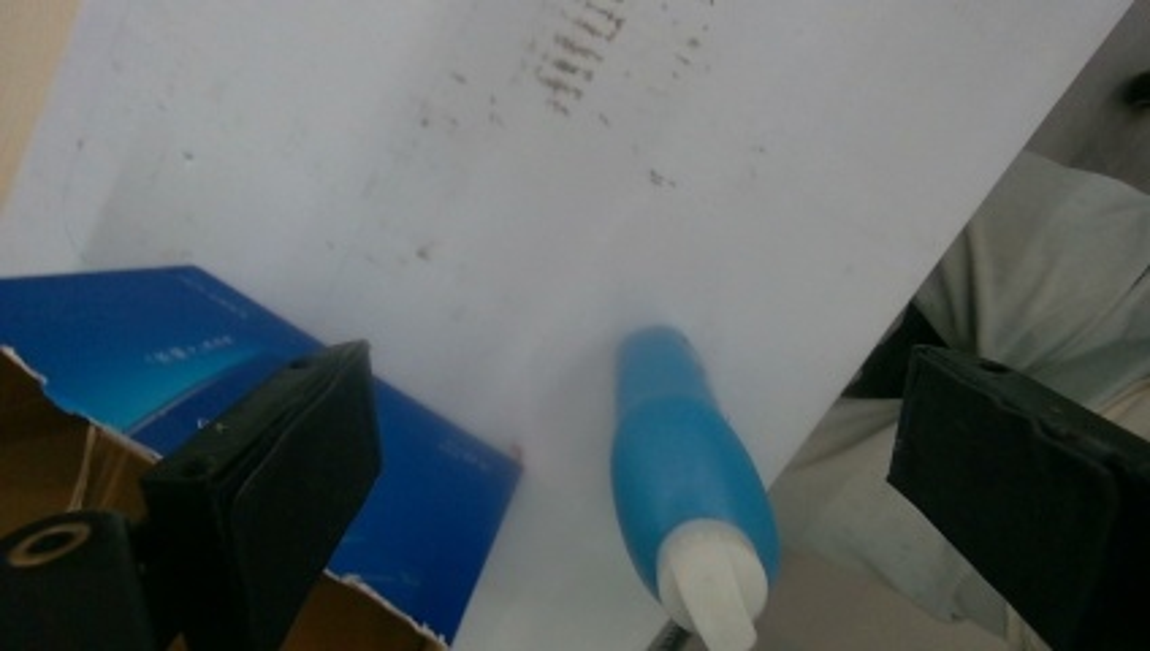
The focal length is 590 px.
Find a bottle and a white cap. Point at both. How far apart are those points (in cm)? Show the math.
Bottle: pixel (692, 508), depth ≈ 19.2 cm
White cap: pixel (711, 576), depth ≈ 17.5 cm
Difference in the image plane ≈ 1.5 cm
Depth difference = 19.2 − 17.5 = 1.7 cm
Total distance = √(difference in the image plane² + depth difference²) = √(1.5² + 1.7²) = 2.3 cm
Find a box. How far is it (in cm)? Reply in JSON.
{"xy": [150, 345], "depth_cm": 27.1}
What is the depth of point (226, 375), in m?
0.281
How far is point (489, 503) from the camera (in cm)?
31.9
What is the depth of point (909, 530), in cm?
48.4
